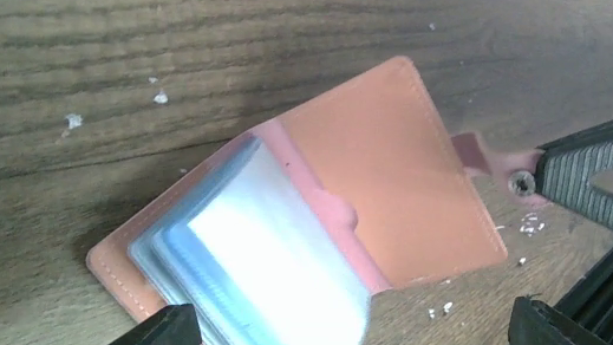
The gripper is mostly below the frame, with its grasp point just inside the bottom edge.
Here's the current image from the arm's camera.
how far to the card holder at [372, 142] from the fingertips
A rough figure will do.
about 4 inches
